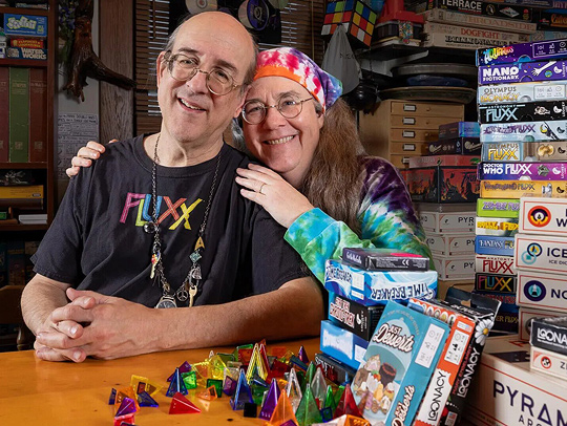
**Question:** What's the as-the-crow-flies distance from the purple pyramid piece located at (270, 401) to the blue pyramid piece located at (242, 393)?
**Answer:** approximately 45 mm

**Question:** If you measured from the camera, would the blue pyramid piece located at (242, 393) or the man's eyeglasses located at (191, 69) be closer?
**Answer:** the blue pyramid piece

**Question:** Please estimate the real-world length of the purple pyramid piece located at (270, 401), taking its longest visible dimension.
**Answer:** approximately 47 mm

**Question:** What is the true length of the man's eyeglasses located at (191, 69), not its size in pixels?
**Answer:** approximately 136 mm

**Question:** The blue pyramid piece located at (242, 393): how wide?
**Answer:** approximately 20 mm

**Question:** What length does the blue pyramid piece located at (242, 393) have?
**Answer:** approximately 46 mm

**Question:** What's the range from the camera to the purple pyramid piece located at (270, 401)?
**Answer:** approximately 1032 mm

